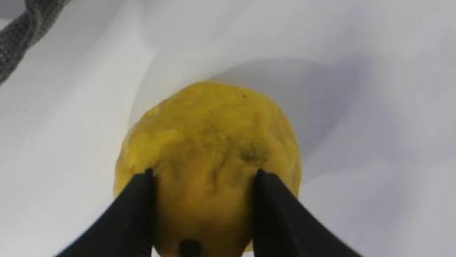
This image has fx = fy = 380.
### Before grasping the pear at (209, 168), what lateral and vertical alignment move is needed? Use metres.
Right: 0.002m and up: 0.012m.

